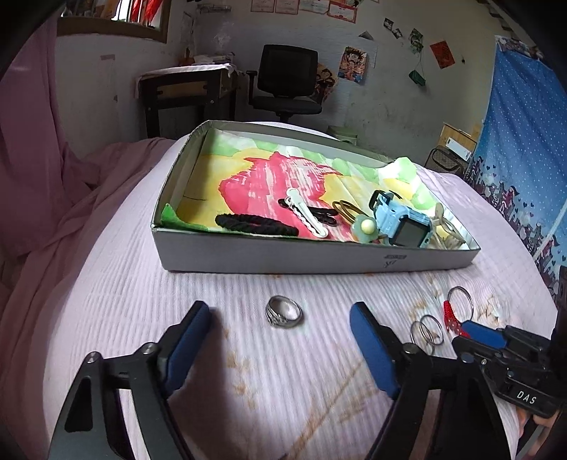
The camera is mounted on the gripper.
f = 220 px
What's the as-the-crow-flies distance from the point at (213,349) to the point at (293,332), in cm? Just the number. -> 4.4
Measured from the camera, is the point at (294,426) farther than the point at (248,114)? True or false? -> false
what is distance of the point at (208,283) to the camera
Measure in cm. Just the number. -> 12.8
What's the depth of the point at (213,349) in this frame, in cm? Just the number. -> 9.7
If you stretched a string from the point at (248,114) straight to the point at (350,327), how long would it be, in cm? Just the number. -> 210.8
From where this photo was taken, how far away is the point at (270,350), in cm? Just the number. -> 10.2
